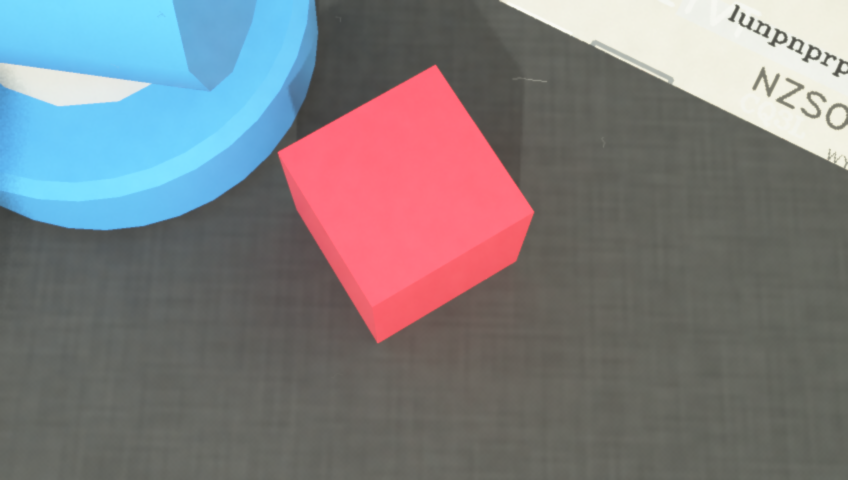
Question: Range to the point at (586, 41)?
A: 339 mm B: 230 mm C: 156 mm
Answer: A

Question: Range to the point at (845, 114)?
A: 333 mm B: 1885 mm C: 1058 mm D: 594 mm
Answer: A

Question: Range to the block at (407, 202)?
A: 273 mm B: 144 mm
Answer: A

